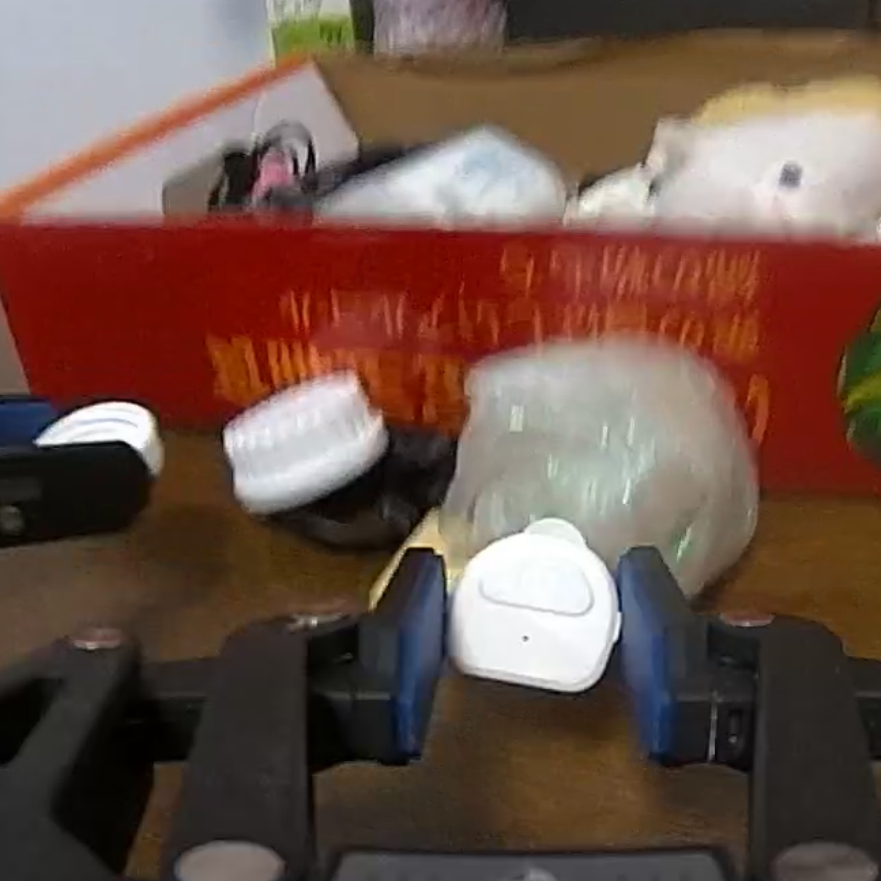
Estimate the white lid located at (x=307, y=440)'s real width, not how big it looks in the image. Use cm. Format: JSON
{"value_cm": 4.0}
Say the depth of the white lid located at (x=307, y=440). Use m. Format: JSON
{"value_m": 0.244}
